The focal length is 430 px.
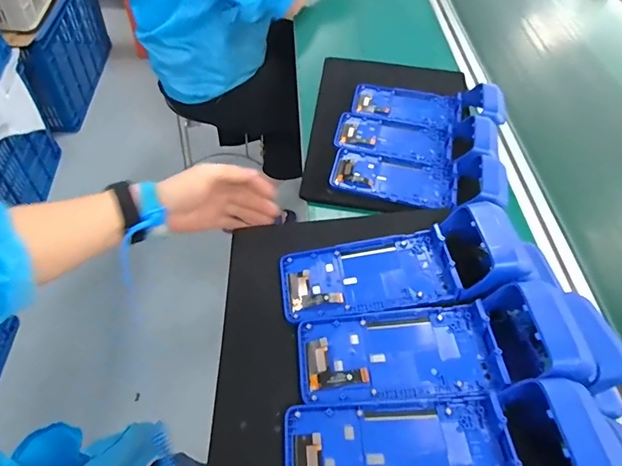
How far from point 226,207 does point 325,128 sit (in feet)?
0.821

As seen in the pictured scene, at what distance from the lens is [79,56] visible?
1.923 meters

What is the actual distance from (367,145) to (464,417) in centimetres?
42.6

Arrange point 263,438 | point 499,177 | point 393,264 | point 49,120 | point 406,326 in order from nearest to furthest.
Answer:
1. point 263,438
2. point 406,326
3. point 393,264
4. point 499,177
5. point 49,120

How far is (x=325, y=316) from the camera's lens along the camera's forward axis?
0.422 meters

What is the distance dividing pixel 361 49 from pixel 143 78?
1354 millimetres

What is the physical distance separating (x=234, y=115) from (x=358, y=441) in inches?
55.36

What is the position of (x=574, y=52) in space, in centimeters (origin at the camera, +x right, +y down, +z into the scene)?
(68.6, -47.3, 119.5)

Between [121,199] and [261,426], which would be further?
[121,199]

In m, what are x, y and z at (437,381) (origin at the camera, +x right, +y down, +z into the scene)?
(0.105, 0.124, 0.372)

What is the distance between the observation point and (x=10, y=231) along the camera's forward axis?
1.219 ft

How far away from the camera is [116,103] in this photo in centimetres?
193.9

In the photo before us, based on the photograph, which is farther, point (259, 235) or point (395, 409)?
point (259, 235)

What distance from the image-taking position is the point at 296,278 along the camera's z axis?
45.3 cm

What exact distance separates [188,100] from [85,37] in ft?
4.396

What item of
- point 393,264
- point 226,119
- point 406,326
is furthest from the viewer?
point 226,119

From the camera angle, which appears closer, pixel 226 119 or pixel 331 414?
pixel 331 414

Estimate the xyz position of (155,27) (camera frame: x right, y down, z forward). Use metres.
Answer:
(-0.356, -0.471, 0.964)

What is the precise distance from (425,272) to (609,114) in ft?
3.146

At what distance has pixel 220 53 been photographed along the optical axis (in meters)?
1.029

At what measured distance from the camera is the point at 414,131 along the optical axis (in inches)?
27.56

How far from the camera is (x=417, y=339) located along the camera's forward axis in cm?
40.0

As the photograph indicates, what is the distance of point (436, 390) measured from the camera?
36.7 cm
